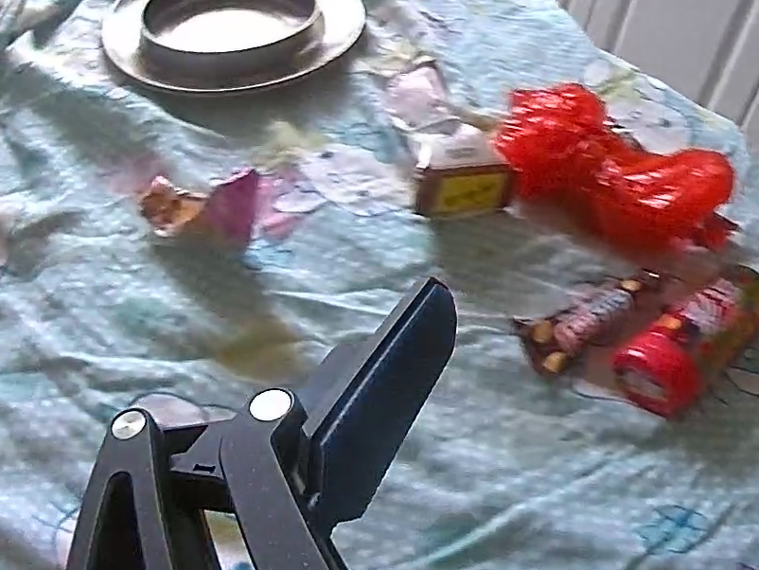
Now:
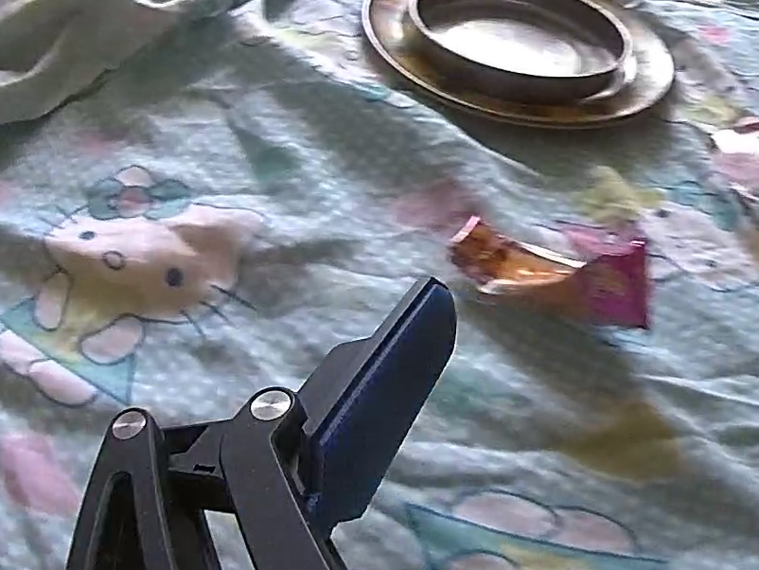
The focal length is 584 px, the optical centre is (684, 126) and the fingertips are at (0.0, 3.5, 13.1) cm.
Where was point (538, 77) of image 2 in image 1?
[230, 52]
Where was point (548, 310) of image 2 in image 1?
[205, 244]
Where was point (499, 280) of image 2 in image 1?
[171, 224]
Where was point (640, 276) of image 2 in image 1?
[250, 202]
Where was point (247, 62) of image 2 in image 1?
[17, 88]
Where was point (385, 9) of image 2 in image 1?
[118, 20]
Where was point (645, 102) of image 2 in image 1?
[326, 59]
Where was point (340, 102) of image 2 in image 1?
[75, 104]
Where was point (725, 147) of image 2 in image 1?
[398, 87]
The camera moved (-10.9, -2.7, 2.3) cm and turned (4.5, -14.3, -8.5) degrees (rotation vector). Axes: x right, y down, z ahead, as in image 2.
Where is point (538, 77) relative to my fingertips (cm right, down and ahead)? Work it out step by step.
Same point in image 1: (230, 52)
Lens distortion: too large to triangulate
Estimated depth: about 29.2 cm
Right of the camera: about -7.5 cm
Down from the camera: about -2.5 cm
From the fingertips = (right, down, depth) - fingertips = (-7.5, -2.5, 29.2) - (0.0, 3.5, 13.1) = (-7.5, -6.0, 16.1) cm
Between the fingers? no
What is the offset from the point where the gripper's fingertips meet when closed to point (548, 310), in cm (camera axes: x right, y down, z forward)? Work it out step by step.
Same point in image 1: (205, 244)
Lens distortion: too large to triangulate
Estimated depth: about 20.4 cm
Right of the camera: about -5.0 cm
Down from the camera: about 6.8 cm
From the fingertips = (right, down, depth) - fingertips = (-5.0, 6.8, 20.4) - (0.0, 3.5, 13.1) = (-5.0, 3.3, 7.3) cm
Between the fingers? no
